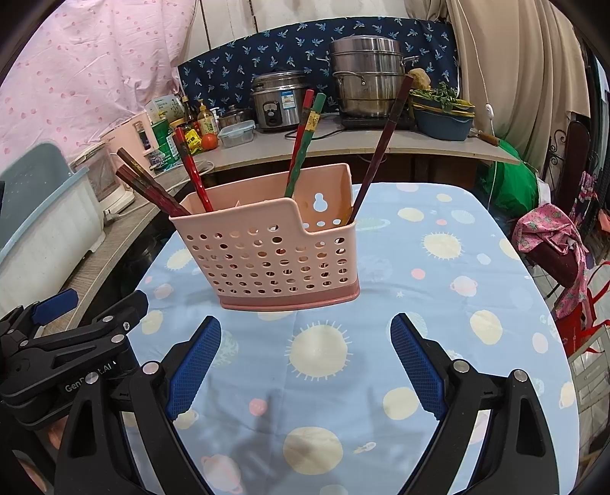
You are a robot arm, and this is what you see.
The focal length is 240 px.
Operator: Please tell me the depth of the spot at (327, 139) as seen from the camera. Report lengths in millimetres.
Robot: About 704 mm
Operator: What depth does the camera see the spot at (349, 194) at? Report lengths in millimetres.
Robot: About 235 mm
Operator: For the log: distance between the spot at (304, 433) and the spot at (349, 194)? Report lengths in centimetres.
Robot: About 24.1 cm
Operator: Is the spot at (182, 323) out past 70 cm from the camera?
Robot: No
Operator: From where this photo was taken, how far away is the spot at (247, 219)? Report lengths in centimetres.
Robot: About 20.3 cm
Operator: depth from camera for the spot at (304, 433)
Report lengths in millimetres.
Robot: About 175 mm
